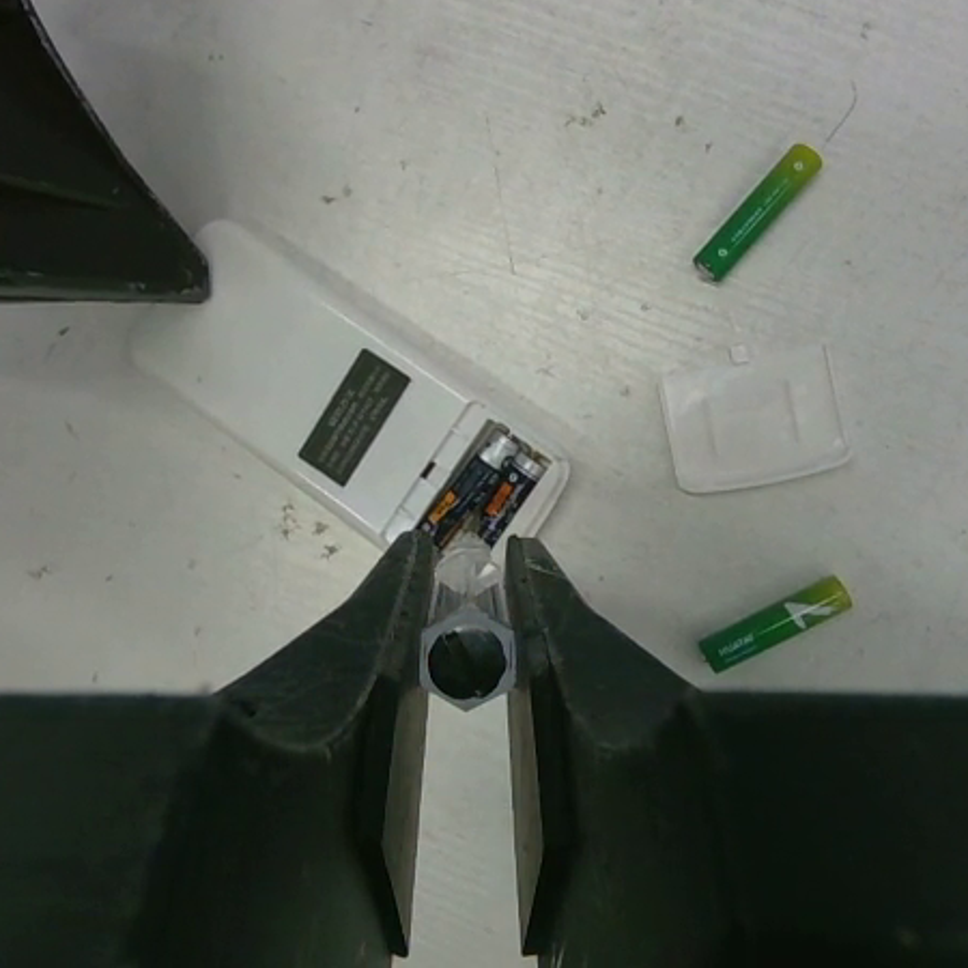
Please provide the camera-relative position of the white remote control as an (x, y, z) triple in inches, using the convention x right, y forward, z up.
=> (-2.0, 9.6, 0.6)
